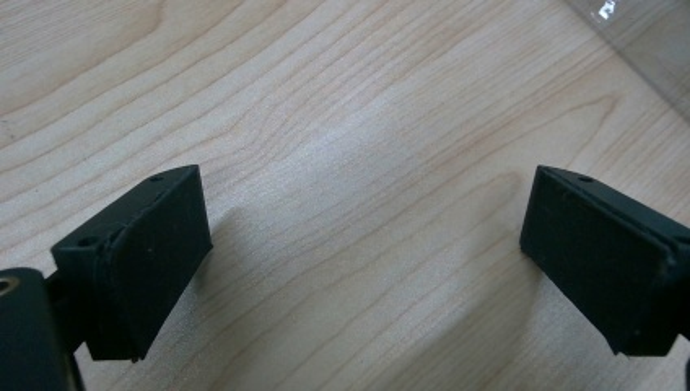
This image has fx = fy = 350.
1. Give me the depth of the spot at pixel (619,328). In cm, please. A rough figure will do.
6
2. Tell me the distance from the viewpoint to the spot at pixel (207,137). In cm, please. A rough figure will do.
11
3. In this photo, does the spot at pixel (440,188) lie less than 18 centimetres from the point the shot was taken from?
yes
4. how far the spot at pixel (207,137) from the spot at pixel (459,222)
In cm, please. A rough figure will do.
8
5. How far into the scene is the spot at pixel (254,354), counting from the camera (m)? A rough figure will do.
0.09
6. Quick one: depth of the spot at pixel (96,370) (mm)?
84
